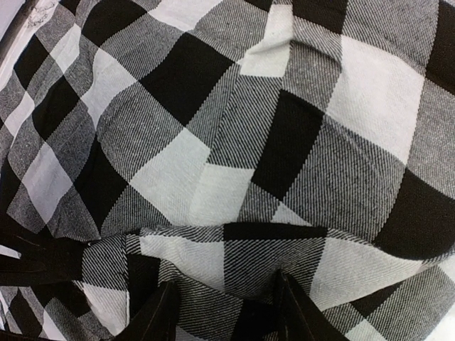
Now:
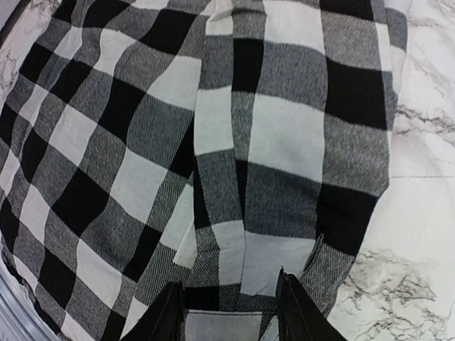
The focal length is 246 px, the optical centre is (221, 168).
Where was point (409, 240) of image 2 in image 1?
out of view
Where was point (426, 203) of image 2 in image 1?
out of view
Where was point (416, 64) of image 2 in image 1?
out of view
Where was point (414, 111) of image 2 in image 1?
out of view
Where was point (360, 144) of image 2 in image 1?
out of view
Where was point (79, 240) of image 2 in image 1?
out of view
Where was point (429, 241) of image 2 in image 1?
out of view
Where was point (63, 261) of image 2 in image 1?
out of view
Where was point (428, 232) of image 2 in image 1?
out of view
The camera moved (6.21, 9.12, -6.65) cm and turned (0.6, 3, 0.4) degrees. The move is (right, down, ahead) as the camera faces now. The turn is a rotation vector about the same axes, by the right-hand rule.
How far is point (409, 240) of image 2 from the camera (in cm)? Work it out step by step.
Match in image 1: out of view, so can't triangulate
Depth by eye ≈ 12.0 cm
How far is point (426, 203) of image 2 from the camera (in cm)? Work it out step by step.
Match in image 1: out of view, so can't triangulate
Depth by eye ≈ 12.1 cm
